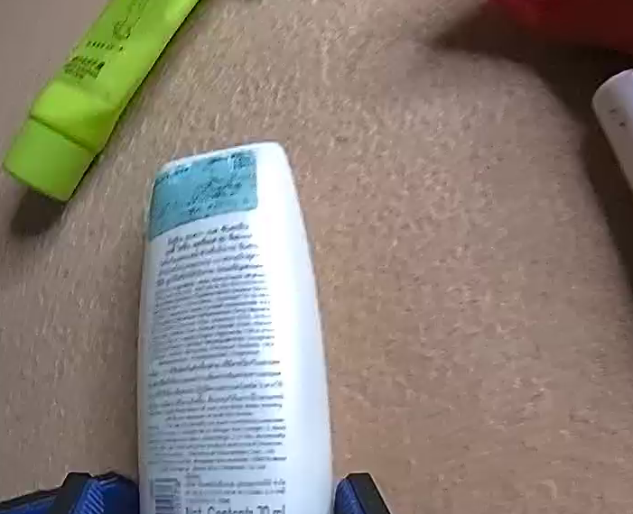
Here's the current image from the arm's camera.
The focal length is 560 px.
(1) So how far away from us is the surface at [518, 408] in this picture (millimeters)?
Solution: 119 mm
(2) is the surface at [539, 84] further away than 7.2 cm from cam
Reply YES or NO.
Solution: YES
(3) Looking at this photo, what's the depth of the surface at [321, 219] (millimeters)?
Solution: 146 mm
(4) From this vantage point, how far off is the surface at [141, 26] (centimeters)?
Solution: 16.5 cm
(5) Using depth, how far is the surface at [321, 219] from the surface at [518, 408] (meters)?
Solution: 0.068 m
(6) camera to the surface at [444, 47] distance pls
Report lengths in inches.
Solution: 5.8 in
